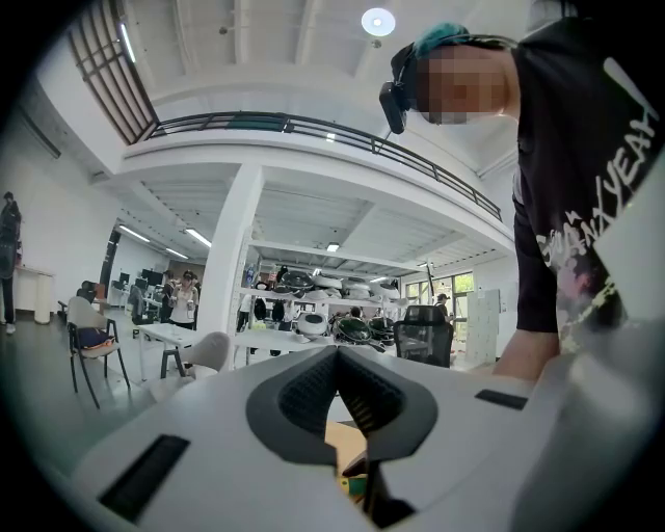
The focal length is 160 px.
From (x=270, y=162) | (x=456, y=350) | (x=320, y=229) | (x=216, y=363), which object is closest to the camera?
(x=216, y=363)

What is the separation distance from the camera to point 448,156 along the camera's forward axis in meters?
2.955

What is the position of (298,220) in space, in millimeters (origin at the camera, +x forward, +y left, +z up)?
(2831, 682, 902)

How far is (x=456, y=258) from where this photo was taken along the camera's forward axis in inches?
156.99

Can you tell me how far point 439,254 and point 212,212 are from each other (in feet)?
17.791

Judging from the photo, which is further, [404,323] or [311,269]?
[311,269]

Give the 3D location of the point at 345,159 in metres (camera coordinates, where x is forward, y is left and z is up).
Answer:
(1.545, -0.115, 1.222)

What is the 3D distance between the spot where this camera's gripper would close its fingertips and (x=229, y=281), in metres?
1.297

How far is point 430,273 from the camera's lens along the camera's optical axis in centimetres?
168.3

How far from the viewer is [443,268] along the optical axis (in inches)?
186.08

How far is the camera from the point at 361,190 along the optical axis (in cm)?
166.3

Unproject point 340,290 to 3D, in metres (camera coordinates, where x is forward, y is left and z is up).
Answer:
(1.610, -0.053, -0.224)

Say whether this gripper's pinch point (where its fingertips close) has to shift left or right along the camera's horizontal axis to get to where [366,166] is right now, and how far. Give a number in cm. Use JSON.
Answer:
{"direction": "right", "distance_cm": 35.2}

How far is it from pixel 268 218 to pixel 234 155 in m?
1.542

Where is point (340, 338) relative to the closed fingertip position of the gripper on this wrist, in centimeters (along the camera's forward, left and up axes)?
(143.1, -4.5, -66.2)

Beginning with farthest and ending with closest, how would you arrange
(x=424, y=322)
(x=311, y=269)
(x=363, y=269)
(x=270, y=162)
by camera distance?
(x=363, y=269), (x=311, y=269), (x=270, y=162), (x=424, y=322)

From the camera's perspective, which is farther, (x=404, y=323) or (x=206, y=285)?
(x=404, y=323)

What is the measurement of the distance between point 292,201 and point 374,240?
6.331 feet

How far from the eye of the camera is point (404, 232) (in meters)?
2.922

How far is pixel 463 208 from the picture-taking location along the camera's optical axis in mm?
1969

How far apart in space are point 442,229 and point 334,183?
7.588 ft

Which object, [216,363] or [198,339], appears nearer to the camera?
[216,363]

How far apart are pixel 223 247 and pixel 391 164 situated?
1.958 meters

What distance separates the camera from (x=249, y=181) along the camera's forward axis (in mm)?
1266

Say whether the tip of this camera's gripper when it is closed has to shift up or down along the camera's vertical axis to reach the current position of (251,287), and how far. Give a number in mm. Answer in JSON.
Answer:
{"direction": "down", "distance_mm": 104}

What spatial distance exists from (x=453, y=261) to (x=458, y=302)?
1.411 m

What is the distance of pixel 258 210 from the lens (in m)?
2.521
